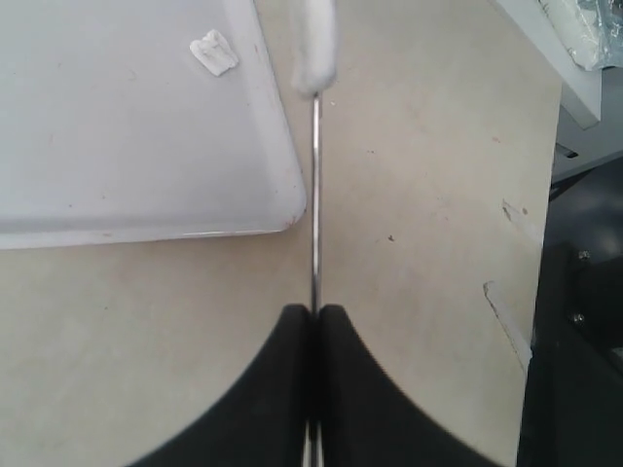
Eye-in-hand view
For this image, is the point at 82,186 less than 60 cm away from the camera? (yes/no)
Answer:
yes
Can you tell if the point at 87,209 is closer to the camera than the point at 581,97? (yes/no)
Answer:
yes
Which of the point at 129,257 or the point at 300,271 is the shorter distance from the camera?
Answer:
the point at 129,257
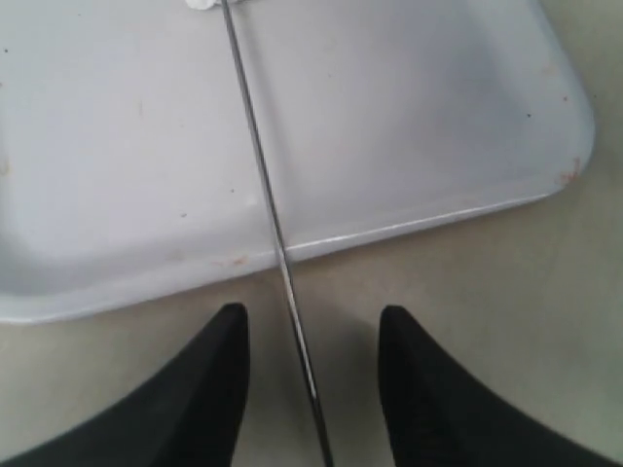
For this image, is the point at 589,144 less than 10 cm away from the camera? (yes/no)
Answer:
no
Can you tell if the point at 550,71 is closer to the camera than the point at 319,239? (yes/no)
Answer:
no
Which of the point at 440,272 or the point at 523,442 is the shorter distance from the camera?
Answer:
the point at 523,442
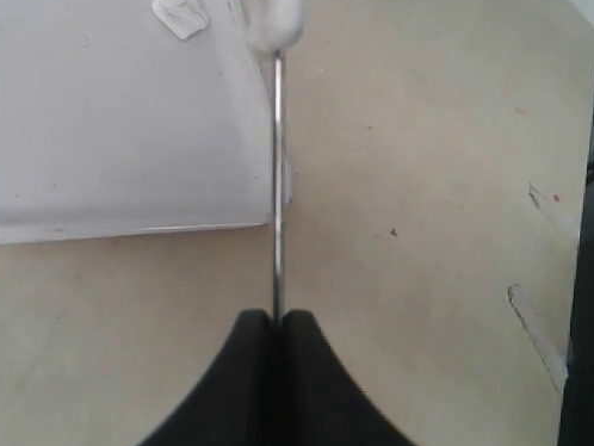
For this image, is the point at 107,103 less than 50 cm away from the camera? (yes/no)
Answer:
yes
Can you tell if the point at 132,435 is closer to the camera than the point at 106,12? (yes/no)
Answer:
yes
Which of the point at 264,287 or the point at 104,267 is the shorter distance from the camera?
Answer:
the point at 104,267
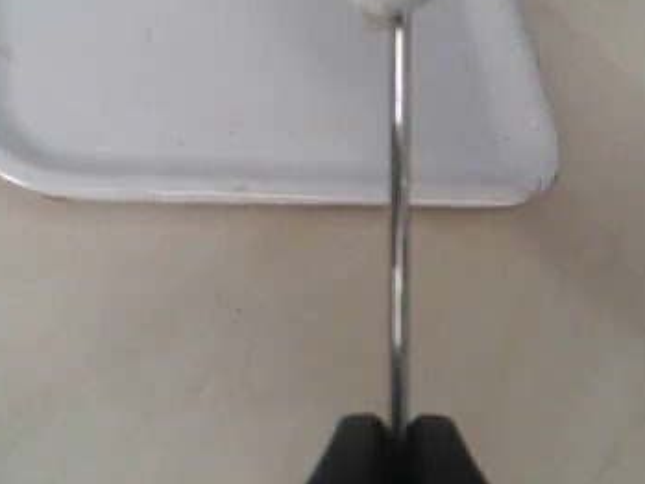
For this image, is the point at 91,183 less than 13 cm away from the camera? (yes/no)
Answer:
no
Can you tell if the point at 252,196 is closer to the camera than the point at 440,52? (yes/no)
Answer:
yes
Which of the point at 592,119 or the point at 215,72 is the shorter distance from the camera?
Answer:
the point at 215,72
